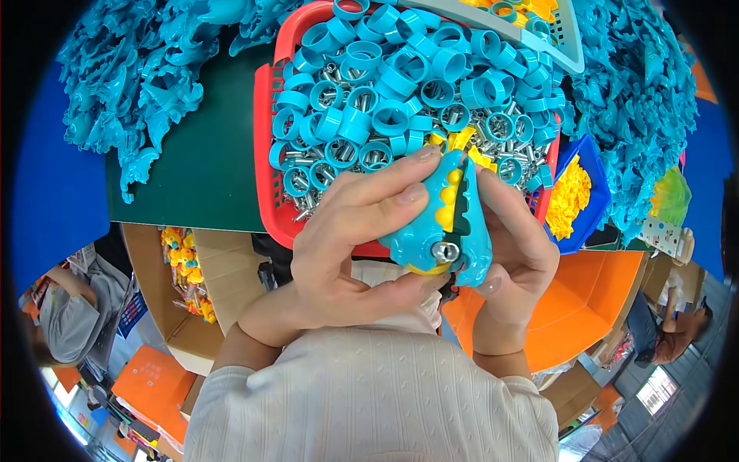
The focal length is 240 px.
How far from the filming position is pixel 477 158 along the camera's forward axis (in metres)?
0.184

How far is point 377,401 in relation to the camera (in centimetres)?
15.2

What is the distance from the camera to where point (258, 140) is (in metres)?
0.160

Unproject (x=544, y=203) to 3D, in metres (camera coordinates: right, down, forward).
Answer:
(0.183, -0.031, 0.213)

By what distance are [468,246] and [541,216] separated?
186 mm

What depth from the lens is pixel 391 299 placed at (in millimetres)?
128

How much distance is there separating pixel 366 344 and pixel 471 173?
0.575 feet

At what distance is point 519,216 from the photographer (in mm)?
105

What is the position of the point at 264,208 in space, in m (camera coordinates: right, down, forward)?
(-0.098, -0.021, 0.189)

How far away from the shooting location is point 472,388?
6.82 inches

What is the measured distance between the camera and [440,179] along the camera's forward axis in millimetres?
109

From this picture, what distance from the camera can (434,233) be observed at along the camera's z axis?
0.102m

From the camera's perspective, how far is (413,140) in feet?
0.543

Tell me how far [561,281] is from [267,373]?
3.813 ft

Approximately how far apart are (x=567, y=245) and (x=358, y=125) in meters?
0.323

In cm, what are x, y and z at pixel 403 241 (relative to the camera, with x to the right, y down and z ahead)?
(1.2, 0.4, 10.7)
